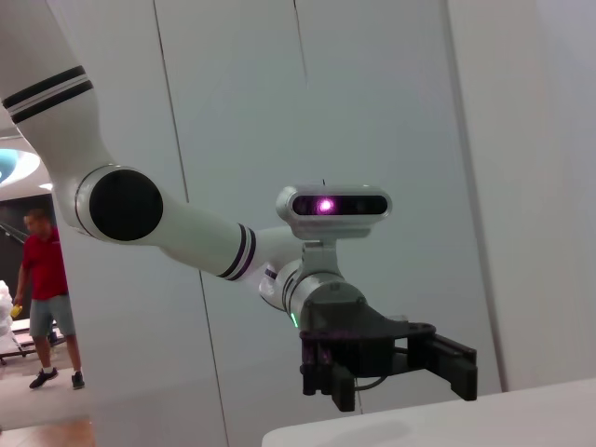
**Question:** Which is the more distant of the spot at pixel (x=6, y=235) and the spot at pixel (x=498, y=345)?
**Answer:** the spot at pixel (x=6, y=235)

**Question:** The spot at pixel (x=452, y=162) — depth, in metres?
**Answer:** roughly 1.46m

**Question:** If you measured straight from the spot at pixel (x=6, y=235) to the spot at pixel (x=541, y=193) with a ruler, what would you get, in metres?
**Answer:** roughly 4.57m

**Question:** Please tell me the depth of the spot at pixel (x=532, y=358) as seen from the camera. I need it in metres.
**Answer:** roughly 1.30m

